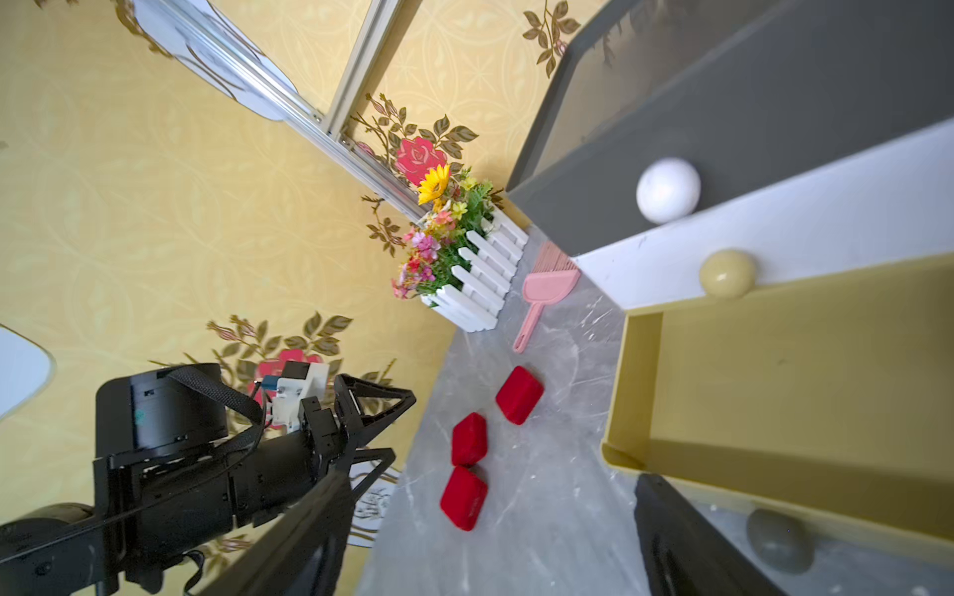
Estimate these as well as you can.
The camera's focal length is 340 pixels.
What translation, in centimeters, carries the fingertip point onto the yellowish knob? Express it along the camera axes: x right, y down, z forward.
13.8, -6.5, 9.5
